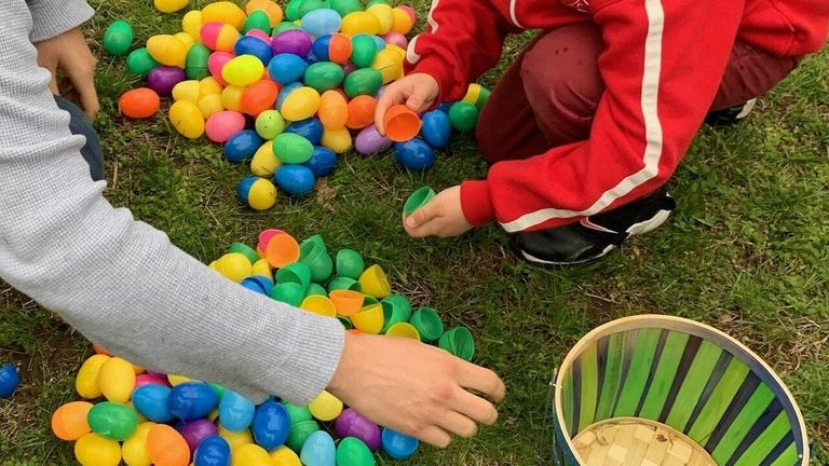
Estimate the green plastic egg near 112,421's real width, not how big it looks in the image.
Around 0.04m.
Looking at this photo, what's the depth of the green plastic egg near 112,421?
Around 1.44m.
Please estimate how far the green plastic egg near 112,421 lies from the black sneaker near 595,232.
Around 0.62m.
